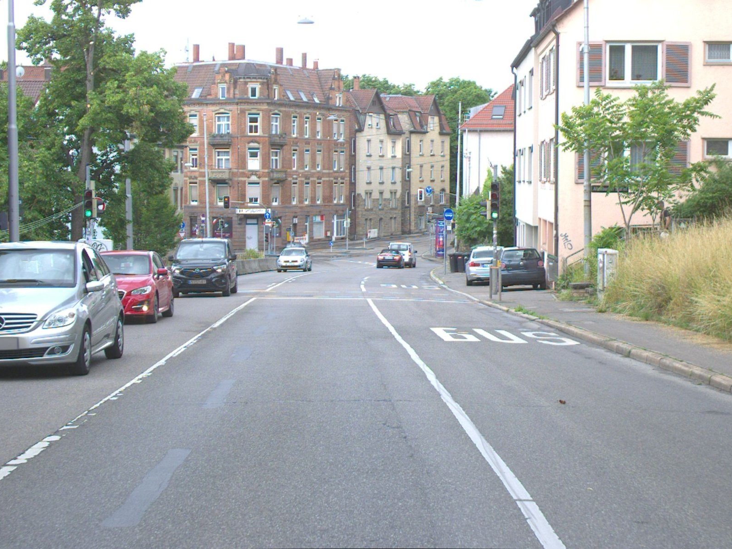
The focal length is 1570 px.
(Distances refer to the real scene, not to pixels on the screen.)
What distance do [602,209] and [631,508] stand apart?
34263 mm

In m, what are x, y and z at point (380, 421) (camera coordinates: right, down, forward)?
(0.13, 1.27, 13.60)

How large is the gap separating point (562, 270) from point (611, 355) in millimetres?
24486

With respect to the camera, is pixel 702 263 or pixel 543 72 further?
pixel 543 72

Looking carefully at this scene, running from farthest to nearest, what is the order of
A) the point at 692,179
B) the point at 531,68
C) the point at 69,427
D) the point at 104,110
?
the point at 531,68 → the point at 104,110 → the point at 692,179 → the point at 69,427

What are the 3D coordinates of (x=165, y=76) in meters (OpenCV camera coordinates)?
(-7.95, -7.80, 62.23)

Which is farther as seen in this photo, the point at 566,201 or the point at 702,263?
the point at 566,201

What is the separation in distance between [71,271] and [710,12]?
32160 mm

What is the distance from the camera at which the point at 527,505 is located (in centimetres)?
925

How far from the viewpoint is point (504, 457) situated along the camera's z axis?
1130 centimetres

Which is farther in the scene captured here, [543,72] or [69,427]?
[543,72]

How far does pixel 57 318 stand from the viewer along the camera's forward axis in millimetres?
18345

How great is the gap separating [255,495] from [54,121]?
5414 centimetres

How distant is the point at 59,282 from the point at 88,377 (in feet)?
4.79

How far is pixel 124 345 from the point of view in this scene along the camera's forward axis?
20645mm

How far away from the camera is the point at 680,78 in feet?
157

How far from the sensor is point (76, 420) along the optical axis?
13.7m

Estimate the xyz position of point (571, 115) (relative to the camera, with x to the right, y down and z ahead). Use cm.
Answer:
(635, -488, 4833)

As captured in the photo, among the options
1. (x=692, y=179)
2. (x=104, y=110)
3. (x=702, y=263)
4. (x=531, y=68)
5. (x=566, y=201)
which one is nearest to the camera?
(x=702, y=263)

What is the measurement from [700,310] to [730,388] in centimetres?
968

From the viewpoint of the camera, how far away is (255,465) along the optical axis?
10873 millimetres

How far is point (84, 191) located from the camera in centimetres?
5966

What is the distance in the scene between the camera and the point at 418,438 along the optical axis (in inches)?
486
